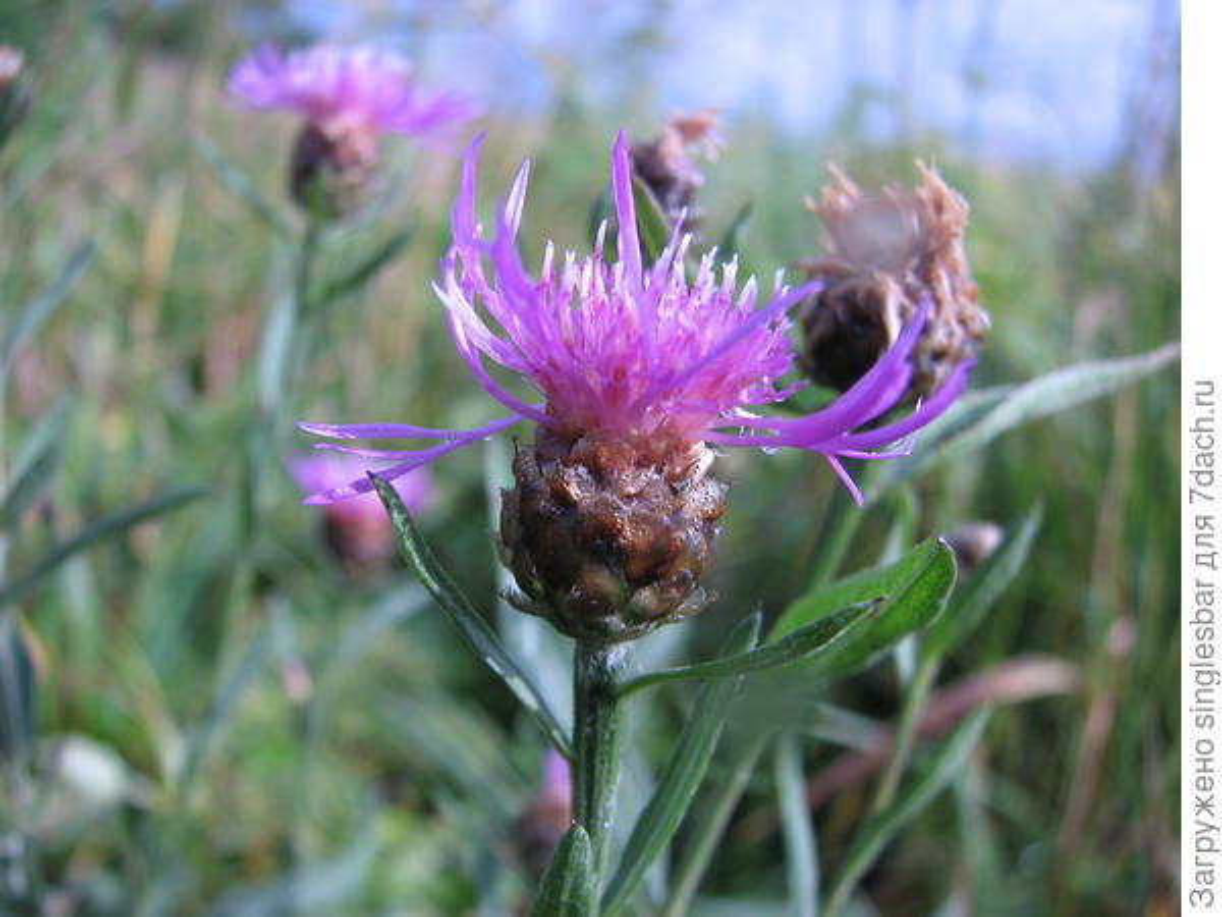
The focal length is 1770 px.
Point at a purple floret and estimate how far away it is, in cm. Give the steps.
Pixel: (638, 347)
Endpoints: (302, 426), (956, 396)
Size in the image = √((956 − 302)² + (426 − 396)²) = 655 px
True size ≈ 4.3 cm
Distance from the camera = focal length × true size / size in the image = 1770 × 4.3 / 655 = 11.6 cm
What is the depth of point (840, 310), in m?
0.138
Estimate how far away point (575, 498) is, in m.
0.115
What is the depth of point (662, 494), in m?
0.117
